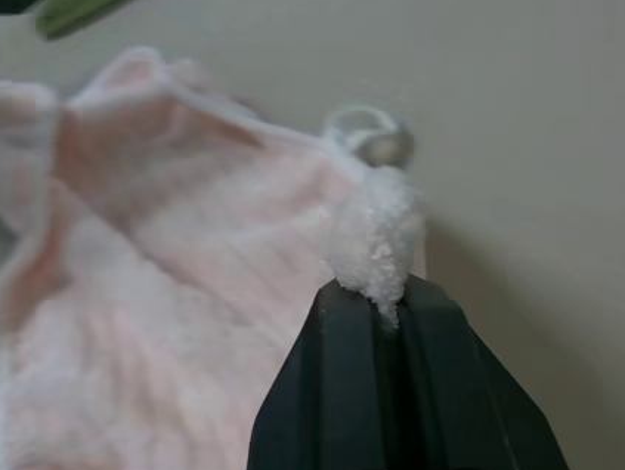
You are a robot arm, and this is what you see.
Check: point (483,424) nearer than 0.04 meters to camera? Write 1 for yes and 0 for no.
0
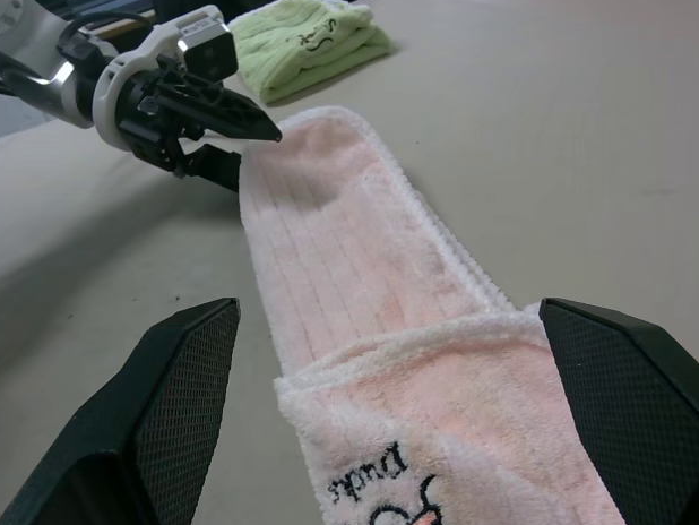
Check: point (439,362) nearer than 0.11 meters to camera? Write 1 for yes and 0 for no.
0
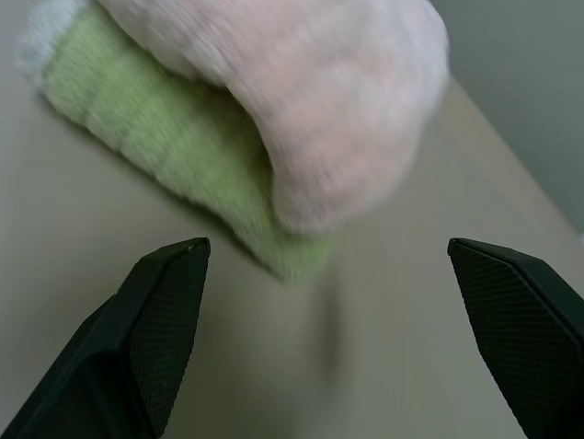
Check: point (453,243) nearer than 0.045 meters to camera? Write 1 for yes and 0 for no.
0
